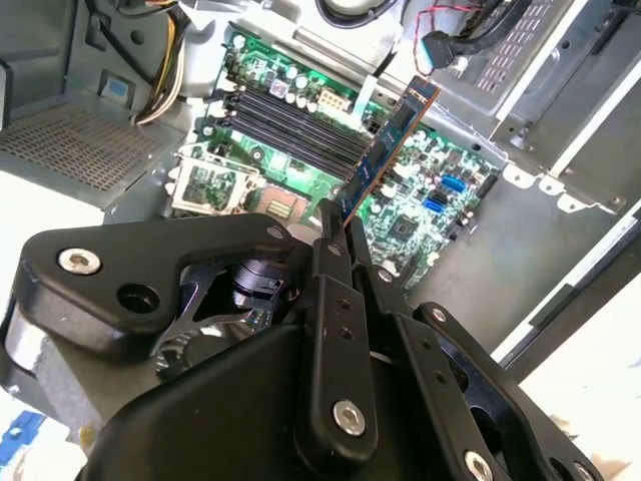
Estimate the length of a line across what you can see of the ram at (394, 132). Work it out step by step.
Actual size ~ 5.8 cm
Opposite edges: (342, 210), (428, 82)
Size in pixels = sqrt((428 - 342)**2 + (210 - 82)**2) = 154 px
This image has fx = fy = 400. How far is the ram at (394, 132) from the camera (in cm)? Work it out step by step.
Distance from the camera = focal length * actual size / size in pixels = 400 * 5.8 / 154 = 15.1 cm
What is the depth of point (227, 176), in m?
0.340
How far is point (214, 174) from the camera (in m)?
0.338
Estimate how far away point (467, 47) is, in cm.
23.5
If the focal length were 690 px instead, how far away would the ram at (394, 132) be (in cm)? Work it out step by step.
Distance from the camera = focal length * actual size / size in pixels = 690 * 5.8 / 154 = 26.0 cm
